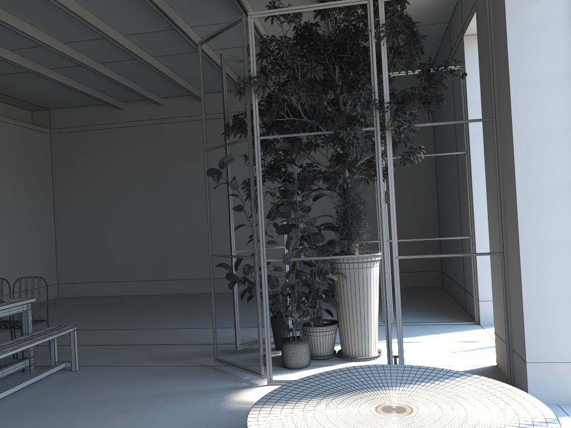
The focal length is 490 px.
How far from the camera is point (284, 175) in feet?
17.8

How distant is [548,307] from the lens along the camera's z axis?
12.2 ft

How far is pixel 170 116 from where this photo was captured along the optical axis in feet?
35.6

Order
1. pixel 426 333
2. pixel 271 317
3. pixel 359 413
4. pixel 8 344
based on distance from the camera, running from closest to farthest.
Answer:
pixel 359 413
pixel 8 344
pixel 271 317
pixel 426 333

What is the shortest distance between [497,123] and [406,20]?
143 cm

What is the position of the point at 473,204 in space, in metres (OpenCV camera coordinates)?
(2.44, -0.12, 6.41)

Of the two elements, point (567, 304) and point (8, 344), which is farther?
point (8, 344)

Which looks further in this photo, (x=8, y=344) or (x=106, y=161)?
(x=106, y=161)

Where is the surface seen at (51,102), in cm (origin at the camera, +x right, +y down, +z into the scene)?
(-511, -243, 1080)

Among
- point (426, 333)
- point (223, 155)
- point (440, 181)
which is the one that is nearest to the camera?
point (426, 333)

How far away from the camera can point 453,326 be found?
6411 mm

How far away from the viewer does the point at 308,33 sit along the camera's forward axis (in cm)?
576

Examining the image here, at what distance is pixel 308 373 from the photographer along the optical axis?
15.6 ft

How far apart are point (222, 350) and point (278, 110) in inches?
116

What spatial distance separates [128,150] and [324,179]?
7570mm

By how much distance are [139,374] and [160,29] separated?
4766mm

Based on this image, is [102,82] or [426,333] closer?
[426,333]

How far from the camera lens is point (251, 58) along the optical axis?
4.52 metres

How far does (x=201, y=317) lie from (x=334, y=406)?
208 inches

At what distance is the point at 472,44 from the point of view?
21.1 feet

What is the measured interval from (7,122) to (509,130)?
971 cm

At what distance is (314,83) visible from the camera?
4864 millimetres

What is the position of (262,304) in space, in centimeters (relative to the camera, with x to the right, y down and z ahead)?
(-42, 163, 894)
